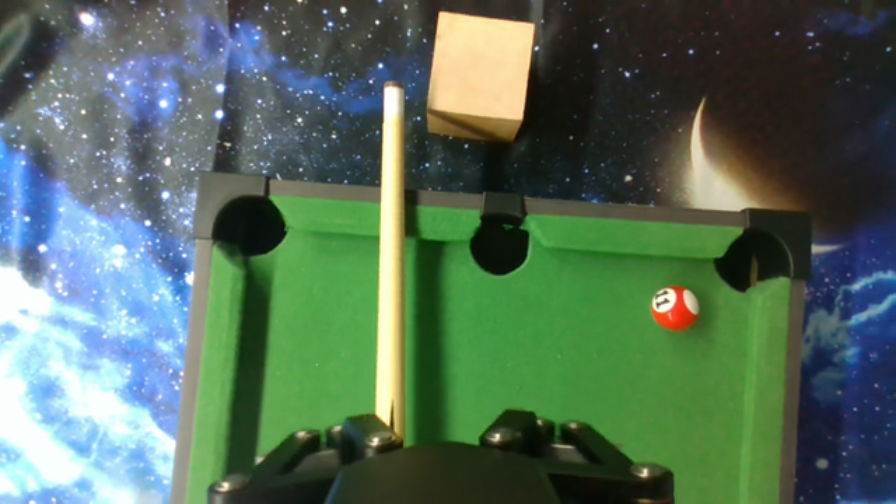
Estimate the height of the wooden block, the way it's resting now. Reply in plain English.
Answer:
The wooden block rises 0.058 m from the work surface.
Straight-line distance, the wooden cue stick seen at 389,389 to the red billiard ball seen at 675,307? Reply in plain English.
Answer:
In the real scene, the wooden cue stick seen at 389,389 and the red billiard ball seen at 675,307 are separated by 0.163 m, point to point.
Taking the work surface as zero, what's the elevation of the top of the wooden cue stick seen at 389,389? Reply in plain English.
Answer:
The top of the wooden cue stick seen at 389,389 is 0.084 m above the work surface.
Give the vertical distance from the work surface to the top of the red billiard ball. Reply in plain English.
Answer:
The top of the red billiard ball is 0.078 m above the work surface.
